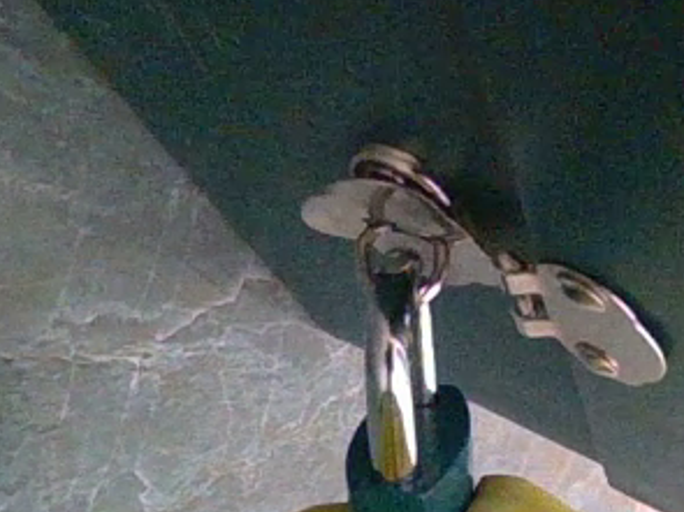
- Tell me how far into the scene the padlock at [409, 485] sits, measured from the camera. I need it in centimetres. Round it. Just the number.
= 8
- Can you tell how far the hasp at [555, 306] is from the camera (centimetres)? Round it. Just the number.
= 9
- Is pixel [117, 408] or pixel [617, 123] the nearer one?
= pixel [617, 123]
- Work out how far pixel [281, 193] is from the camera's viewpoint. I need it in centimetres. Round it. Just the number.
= 11
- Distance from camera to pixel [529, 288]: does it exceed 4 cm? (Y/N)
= Y
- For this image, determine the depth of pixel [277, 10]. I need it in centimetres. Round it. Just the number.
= 7
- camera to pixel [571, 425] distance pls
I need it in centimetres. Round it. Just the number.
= 14
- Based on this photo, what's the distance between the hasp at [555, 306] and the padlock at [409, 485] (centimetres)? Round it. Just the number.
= 2
